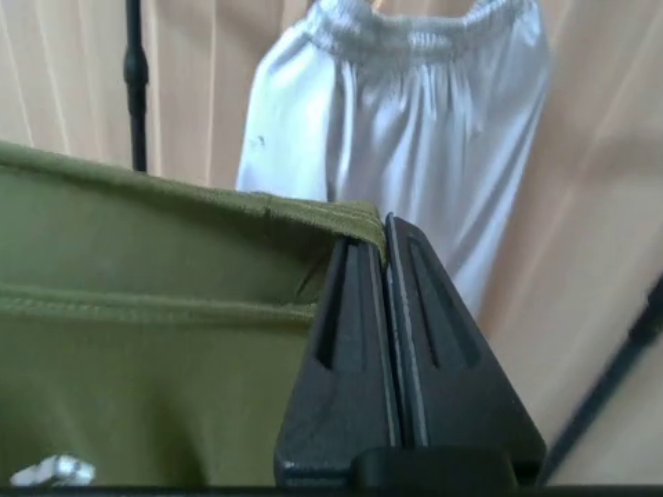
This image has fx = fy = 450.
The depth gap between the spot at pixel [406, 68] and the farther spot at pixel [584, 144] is 22 centimeters.
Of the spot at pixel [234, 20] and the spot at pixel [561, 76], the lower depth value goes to the spot at pixel [561, 76].
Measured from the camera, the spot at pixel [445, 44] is 43 centimeters away.
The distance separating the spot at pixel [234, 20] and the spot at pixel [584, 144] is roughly 59 centimeters.
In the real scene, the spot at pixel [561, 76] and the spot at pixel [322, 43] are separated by 42 centimeters, point to point.
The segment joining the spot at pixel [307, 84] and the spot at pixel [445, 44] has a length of 14 centimeters.
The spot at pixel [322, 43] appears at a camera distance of 38 centimeters.
